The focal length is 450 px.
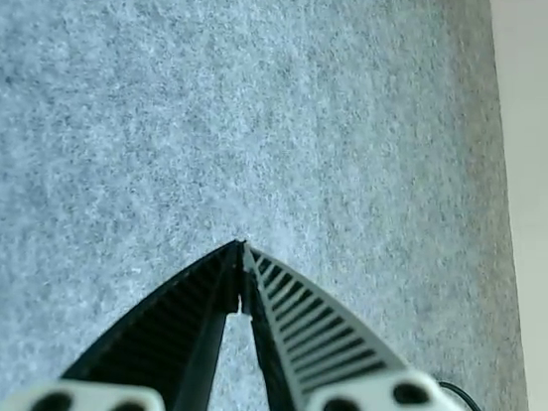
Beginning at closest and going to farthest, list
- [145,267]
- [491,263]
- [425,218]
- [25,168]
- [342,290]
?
[25,168], [145,267], [342,290], [425,218], [491,263]

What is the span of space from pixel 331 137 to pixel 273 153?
0.146 feet

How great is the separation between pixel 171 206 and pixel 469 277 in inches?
10.54

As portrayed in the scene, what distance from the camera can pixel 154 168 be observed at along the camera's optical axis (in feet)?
0.486

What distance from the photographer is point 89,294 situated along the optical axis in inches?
5.13

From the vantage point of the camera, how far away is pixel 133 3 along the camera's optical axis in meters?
0.147

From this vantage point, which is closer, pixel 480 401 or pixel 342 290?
pixel 342 290

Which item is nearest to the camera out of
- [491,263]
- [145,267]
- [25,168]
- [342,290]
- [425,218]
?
[25,168]

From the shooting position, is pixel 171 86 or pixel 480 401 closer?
pixel 171 86

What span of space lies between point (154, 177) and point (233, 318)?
6.0cm

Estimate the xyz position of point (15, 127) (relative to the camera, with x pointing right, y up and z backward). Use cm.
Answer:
(-6.9, 2.1, -11.9)

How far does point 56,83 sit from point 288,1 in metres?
0.121

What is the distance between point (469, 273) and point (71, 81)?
308 millimetres

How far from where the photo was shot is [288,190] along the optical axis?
196mm

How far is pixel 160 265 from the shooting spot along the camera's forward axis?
0.147 meters

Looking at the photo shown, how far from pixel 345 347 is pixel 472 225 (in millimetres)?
298

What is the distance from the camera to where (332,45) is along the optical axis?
0.230m

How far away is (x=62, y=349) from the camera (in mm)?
124

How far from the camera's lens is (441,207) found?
0.314 meters

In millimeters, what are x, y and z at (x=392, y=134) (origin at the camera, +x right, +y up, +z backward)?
(71, 43, -270)

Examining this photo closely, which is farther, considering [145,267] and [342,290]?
[342,290]

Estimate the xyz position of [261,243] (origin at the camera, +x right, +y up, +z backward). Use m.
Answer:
(-0.005, -0.015, -0.181)

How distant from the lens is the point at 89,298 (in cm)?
13.0
